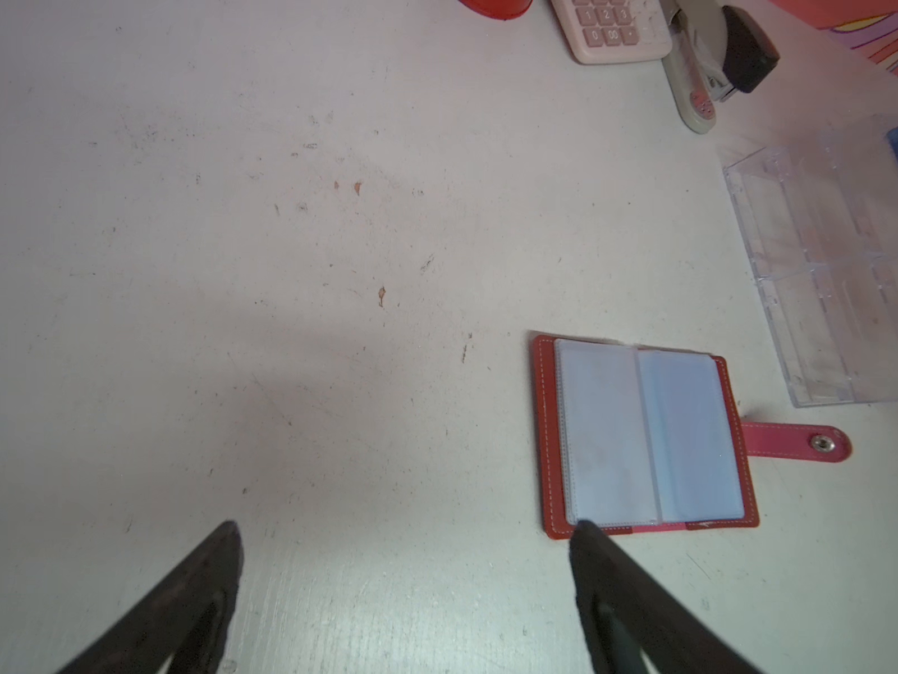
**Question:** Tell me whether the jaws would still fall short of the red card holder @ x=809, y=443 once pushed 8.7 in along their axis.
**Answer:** No

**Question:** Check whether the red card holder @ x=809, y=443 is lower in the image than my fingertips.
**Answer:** No.

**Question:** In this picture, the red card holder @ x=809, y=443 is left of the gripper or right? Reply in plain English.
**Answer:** In this image, the red card holder @ x=809, y=443 sits on the gripper's right.

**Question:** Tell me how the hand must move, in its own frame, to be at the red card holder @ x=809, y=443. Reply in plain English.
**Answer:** In gripper coordinates, the offset from the fingertips to the red card holder @ x=809, y=443 is 10.4 in to the right, 3.3 in down and 4.8 in forward.

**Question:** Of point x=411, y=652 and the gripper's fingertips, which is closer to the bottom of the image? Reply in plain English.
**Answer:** Point x=411, y=652 is nearer the bottom of the image than the gripper's fingertips.

